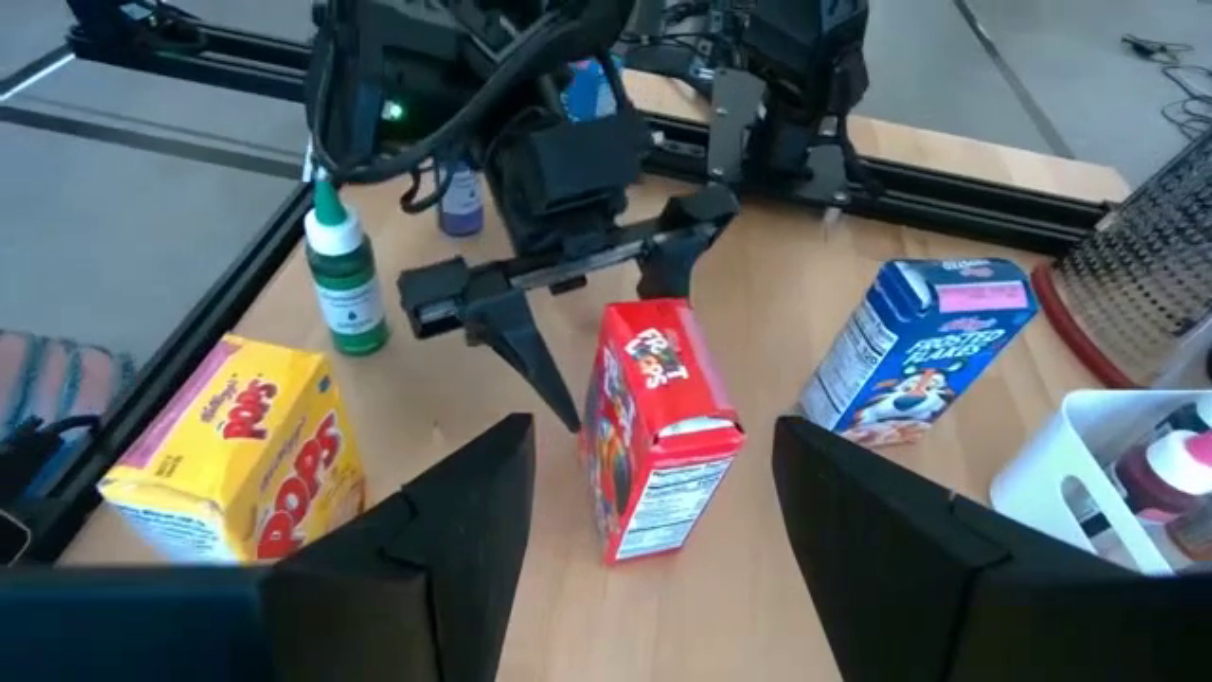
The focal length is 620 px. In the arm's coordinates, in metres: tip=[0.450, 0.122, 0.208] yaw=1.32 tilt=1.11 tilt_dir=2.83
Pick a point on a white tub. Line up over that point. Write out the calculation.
White tub: at (1110, 472)
Going straight down, the gripper lands: below the picture
Error right in the picture ≈ 0.269 m
Error up in the picture ≈ 0.101 m
Picture right, in the arm's axes = (cos(yaw), sin(yaw)) = (cos(1.32), sin(1.32)) = (0.248, 0.969)
Picture up, in the arm's axes = (-sin(yaw), cos(yaw)) = (-0.969, 0.248)
Move = error right × picture right + error up × picture up = 0.269 × (0.248, 0.969) + 0.101 × (-0.969, 0.248) = (-0.031, 0.286) m
New position = tip + move = (0.450, 0.122) + (-0.031, 0.286) = (0.419, 0.408) m
Length of the move = √((-0.031)² + 0.286²) = 0.288 m
Lined up already (within 0.02 m)? 0.288 ≥ 0.02, so no
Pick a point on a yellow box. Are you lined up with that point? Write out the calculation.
Yellow box: at (239, 455)
Going straight down, the gripper lands: below the picture
Error right in the picture ≈ -0.119 m
Error up in the picture ≈ 0.047 m
Picture right, in the arm's axes = (cos(yaw), sin(yaw)) = (cos(1.32), sin(1.32)) = (0.248, 0.969)
Picture up, in the arm's axes = (-sin(yaw), cos(yaw)) = (-0.969, 0.248)
Move = error right × picture right + error up × picture up = -0.119 × (0.248, 0.969) + 0.047 × (-0.969, 0.248) = (-0.075, -0.104) m
New position = tip + move = (0.450, 0.122) + (-0.075, -0.104) = (0.375, 0.018) m
Length of the move = √((-0.075)² + (-0.104)²) = 0.128 m
Lined up (within 0.02 m)? 0.128 ≥ 0.02, so no
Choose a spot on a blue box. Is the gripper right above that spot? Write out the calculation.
Blue box: at (909, 370)
Going straight down, the gripper lands: below the picture
Error right in the picture ≈ 0.170 m
Error up in the picture ≈ 0.149 m
Picture right, in the arm's axes = (cos(yaw), sin(yaw)) = (cos(1.32), sin(1.32)) = (0.248, 0.969)
Picture up, in the arm's axes = (-sin(yaw), cos(yaw)) = (-0.969, 0.248)
Move = error right × picture right + error up × picture up = 0.170 × (0.248, 0.969) + 0.149 × (-0.969, 0.248) = (-0.102, 0.202) m
New position = tip + move = (0.450, 0.122) + (-0.102, 0.202) = (0.348, 0.324) m
Length of the move = √((-0.102)² + 0.202²) = 0.226 m
Lined up (within 0.02 m)? 0.226 ≥ 0.02, so no
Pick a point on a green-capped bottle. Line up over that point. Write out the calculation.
Green-capped bottle: at (345, 275)
Going straight down, the gripper lands: below the picture
Error right in the picture ≈ -0.135 m
Error up in the picture ≈ 0.190 m
Picture right, in the arm's axes = (cos(yaw), sin(yaw)) = (cos(1.32), sin(1.32)) = (0.248, 0.969)
Picture up, in the arm's axes = (-sin(yaw), cos(yaw)) = (-0.969, 0.248)
Move = error right × picture right + error up × picture up = -0.135 × (0.248, 0.969) + 0.190 × (-0.969, 0.248) = (-0.218, -0.084) m
New position = tip + move = (0.450, 0.122) + (-0.218, -0.084) = (0.232, 0.038) m
Length of the move = √((-0.218)² + (-0.084)²) = 0.234 m
Lined up already (within 0.02 m)? 0.234 ≥ 0.02, so no
